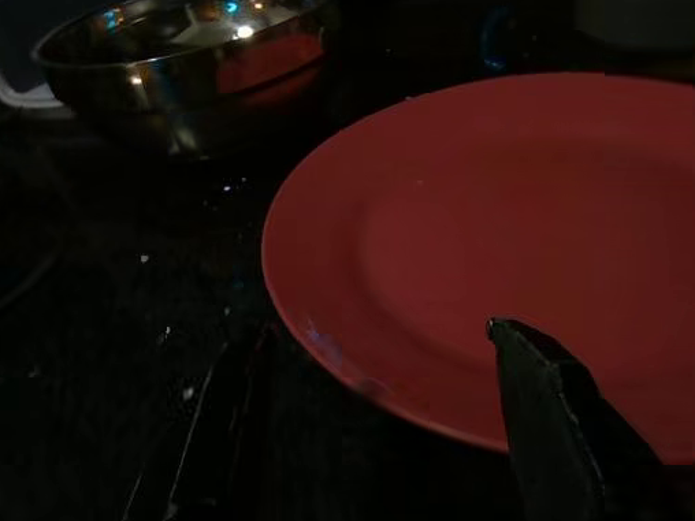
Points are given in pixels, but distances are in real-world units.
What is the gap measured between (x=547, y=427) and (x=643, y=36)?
1.131ft

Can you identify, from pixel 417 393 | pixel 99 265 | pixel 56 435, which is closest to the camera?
pixel 417 393

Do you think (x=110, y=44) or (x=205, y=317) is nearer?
(x=205, y=317)

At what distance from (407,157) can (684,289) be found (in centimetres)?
13.3

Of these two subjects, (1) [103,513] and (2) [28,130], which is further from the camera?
(2) [28,130]

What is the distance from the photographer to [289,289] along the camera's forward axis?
7.36 inches

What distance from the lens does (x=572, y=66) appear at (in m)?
0.351

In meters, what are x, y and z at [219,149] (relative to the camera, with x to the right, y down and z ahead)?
(-0.068, -0.059, 0.291)

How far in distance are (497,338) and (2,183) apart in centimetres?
35.2

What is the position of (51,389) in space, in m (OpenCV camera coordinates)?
(-0.107, 0.046, 0.197)

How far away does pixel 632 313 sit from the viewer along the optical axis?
17.3 centimetres

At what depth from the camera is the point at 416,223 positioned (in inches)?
9.00

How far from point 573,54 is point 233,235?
26.4cm

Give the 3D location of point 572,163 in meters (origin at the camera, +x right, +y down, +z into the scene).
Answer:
(0.100, -0.044, 0.248)

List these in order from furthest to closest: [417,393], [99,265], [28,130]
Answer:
[28,130], [99,265], [417,393]

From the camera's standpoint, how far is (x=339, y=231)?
227 mm

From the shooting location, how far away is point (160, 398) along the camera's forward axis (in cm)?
18.5

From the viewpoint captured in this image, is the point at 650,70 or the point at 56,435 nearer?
the point at 56,435

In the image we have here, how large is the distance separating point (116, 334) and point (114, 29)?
227 millimetres

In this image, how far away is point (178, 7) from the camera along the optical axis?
0.355 metres

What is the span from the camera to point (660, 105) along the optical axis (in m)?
0.255

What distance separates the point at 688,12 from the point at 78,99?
347 millimetres

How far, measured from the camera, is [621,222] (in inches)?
8.27
